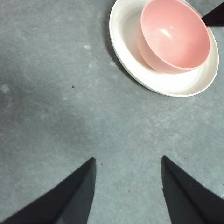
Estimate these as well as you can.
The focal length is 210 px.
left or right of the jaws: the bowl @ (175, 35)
Confirmed: right.
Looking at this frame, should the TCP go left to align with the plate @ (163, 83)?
no
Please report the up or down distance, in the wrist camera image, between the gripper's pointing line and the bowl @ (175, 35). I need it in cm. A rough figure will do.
You need 7cm up.
